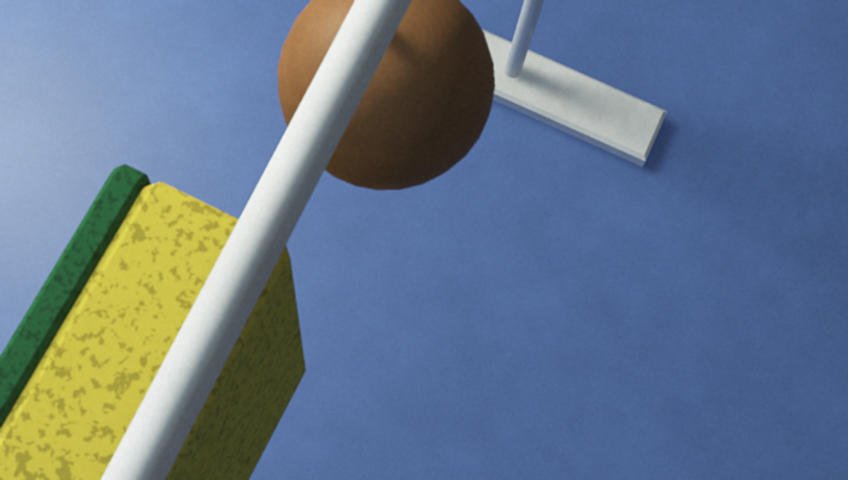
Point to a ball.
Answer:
[404,95]

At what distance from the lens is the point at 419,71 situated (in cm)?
23.0

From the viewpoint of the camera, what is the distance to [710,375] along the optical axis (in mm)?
619

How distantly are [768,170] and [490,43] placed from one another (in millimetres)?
157

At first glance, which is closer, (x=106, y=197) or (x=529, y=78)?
(x=106, y=197)

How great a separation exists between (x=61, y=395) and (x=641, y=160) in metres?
0.470

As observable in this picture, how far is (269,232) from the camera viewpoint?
0.652 ft

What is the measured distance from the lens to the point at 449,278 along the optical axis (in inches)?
24.59

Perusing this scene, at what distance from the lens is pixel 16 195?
623mm

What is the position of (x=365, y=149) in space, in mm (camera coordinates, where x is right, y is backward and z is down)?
(-11, -235, -17)

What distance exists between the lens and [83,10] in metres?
0.653

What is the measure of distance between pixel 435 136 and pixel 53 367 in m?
0.080

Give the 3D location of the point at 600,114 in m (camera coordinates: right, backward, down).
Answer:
(0.089, -0.641, -0.063)

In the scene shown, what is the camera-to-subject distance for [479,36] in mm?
242

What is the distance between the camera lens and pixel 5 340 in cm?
60.3

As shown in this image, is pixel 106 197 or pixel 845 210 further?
pixel 845 210

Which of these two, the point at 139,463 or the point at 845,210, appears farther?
the point at 845,210

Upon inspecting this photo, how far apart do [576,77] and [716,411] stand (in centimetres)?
18.1
